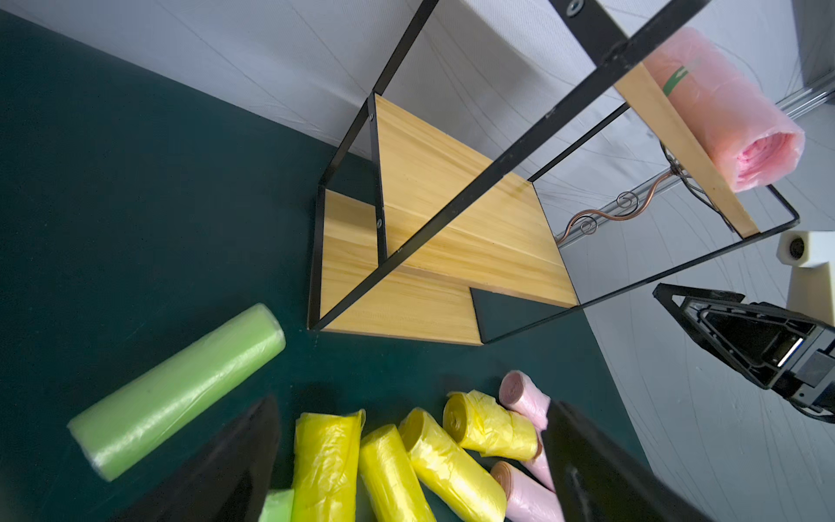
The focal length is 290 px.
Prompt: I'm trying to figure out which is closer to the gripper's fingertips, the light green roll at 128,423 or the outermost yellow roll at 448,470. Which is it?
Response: The light green roll.

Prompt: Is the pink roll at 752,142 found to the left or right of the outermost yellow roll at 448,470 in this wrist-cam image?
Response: Right.

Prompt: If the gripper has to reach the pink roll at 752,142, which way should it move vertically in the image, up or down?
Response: Up.

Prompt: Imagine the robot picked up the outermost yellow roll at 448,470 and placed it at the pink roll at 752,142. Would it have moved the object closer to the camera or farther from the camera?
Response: Closer.

